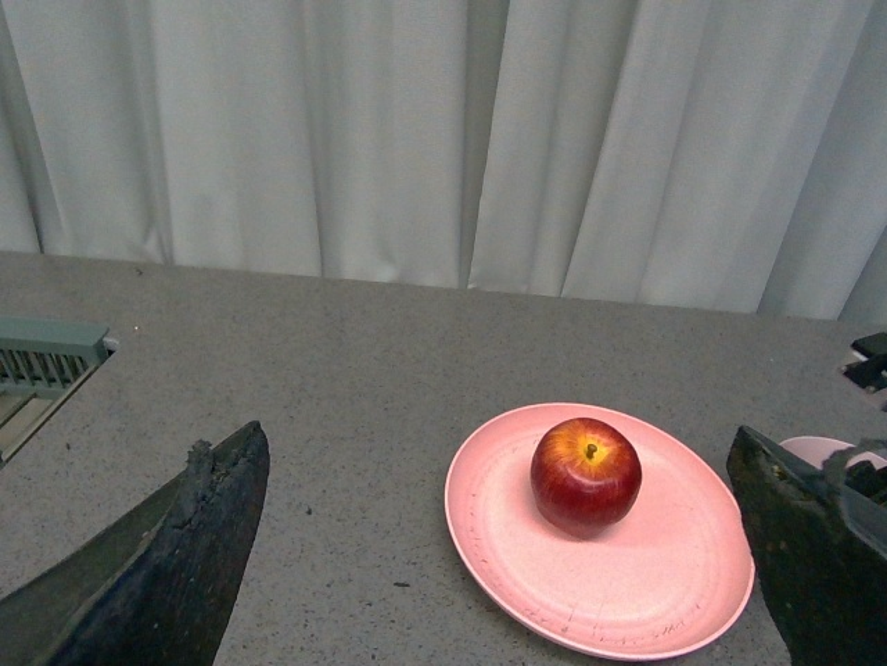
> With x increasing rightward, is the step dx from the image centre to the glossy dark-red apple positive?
Yes
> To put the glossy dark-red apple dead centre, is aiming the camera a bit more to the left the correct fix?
No
